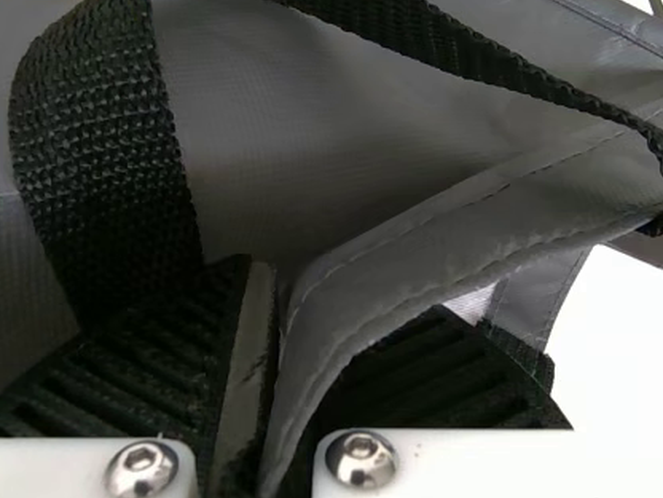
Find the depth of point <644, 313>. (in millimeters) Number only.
433
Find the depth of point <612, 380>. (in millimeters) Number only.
409
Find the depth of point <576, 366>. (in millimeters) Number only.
398
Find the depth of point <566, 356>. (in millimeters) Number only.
396
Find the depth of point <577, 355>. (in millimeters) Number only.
400
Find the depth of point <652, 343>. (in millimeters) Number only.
431
